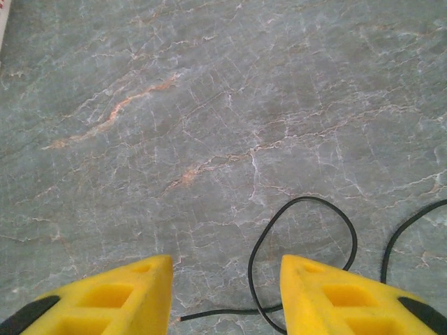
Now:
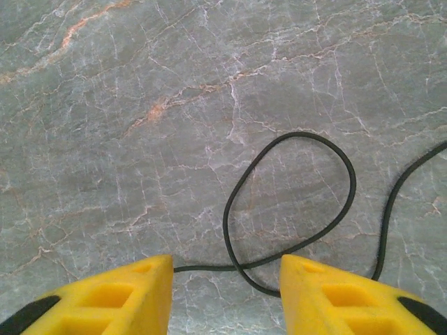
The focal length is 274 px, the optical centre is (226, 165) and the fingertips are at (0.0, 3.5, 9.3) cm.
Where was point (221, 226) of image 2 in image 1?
[246, 274]
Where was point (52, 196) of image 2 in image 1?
[96, 245]
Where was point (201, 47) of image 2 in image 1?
[226, 124]
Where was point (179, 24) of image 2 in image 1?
[208, 104]
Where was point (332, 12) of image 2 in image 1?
[331, 101]
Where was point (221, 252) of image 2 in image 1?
[245, 298]
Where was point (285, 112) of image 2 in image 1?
[297, 179]
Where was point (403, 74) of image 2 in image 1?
[390, 151]
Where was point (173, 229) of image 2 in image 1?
[203, 276]
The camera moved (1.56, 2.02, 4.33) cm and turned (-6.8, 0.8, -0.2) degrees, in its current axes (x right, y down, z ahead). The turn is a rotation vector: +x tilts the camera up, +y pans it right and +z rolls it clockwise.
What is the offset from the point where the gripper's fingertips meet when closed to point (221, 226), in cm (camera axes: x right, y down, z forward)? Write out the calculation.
Same point in image 1: (246, 274)
Lens distortion: small
With the camera's turn undone = (246, 274) rotated by (6.8, -0.8, 0.2) degrees = (241, 238)
Shift in x = 241 - 221 = 20 px
Pixels from centre = 241 - 226 = 15 px
Depth = (focal length * move right - pixels from centre * move ahead) / shift = (274 * 1.56 - 15 * 4.33) / 20 = (427.44 - 64.95) / 20 = 362.49 / 20 = 18.1 cm
Right of the camera = (x - centre x) * depth / focal length = (221 - 226) * 18.1 / 274 = -0.3 cm
Down from the camera = (y - centre y) * depth / focal length = (226 - 165) * 18.1 / 274 = 4.0 cm
From the fingertips = (right, down, depth) - fingertips = (-0.3, 4.0, 18.1) - (0.0, 3.5, 9.3) = (-0.3, 0.5, 8.8) cm
Is that point where the fingertips would close? no
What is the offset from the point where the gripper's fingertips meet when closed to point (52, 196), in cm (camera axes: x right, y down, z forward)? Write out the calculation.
Same point in image 1: (96, 245)
Lens distortion: small
With the camera's turn undone = (96, 245) rotated by (6.8, -0.8, 0.2) degrees = (95, 211)
Shift in x = 95 - 52 = 43 px
Pixels from centre = 95 - 226 = -131 px
Depth = (focal length * move right - pixels from centre * move ahead) / shift = (274 * 1.56 - (-131) * 4.33) / 43 = (427.44 - (-567.23)) / 43 = 994.67 / 43 = 23.1 cm
Right of the camera ≈ -14.9 cm
Down from the camera ≈ 2.7 cm
From the fingertips = (right, down, depth) - fingertips = (-14.9, 2.7, 23.1) - (0.0, 3.5, 9.3) = (-14.9, -0.8, 13.8) cm
Is that point where the fingertips would close? no
